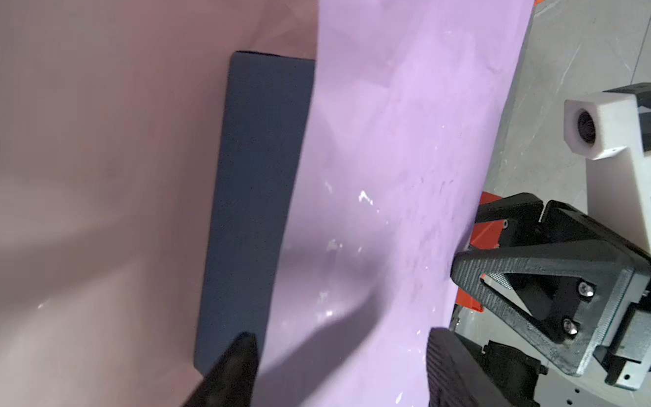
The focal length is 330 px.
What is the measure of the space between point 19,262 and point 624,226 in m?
0.270

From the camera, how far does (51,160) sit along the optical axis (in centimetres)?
9.2

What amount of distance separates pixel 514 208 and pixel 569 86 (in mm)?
576

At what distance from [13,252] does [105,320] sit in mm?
36

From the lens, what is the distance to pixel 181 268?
5.32 inches

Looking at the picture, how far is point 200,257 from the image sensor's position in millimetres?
140

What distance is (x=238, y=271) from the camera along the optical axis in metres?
0.128

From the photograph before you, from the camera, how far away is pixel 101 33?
90mm

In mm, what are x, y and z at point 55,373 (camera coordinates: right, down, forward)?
(-82, 48, 112)

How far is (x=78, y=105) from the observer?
0.302 ft

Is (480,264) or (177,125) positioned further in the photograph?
(480,264)

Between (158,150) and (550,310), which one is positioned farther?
(550,310)

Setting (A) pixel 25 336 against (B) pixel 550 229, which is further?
(B) pixel 550 229

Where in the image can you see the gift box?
(254, 201)

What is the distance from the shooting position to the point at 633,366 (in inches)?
6.67

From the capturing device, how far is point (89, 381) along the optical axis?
0.121 m

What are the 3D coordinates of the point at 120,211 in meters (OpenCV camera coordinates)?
(-0.065, 0.002, 0.111)

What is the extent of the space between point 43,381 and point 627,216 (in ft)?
0.880
